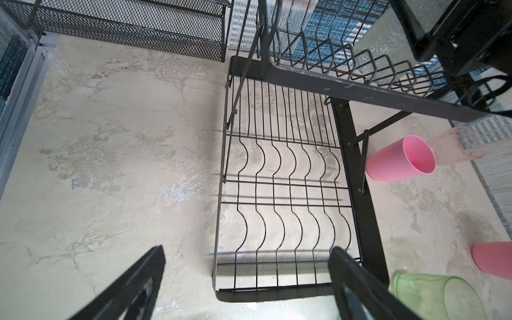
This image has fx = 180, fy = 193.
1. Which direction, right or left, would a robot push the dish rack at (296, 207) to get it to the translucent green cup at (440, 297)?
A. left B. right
B
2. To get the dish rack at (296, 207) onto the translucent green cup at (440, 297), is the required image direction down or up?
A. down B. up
A
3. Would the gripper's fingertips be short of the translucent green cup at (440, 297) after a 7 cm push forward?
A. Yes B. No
A
